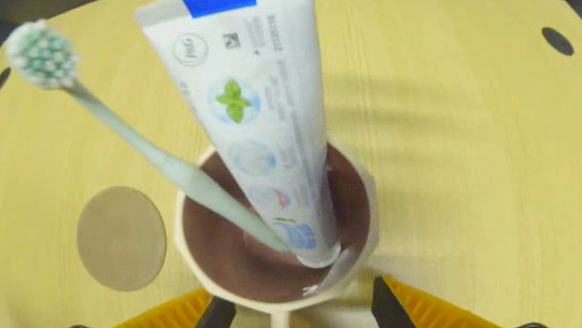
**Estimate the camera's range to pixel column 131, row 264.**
about 0.196 meters

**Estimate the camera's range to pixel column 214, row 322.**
about 0.113 meters

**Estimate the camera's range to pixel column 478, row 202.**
about 0.190 meters

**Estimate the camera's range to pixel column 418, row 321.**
about 0.096 meters

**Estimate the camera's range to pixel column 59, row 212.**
about 0.215 meters

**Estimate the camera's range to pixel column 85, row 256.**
about 0.200 meters

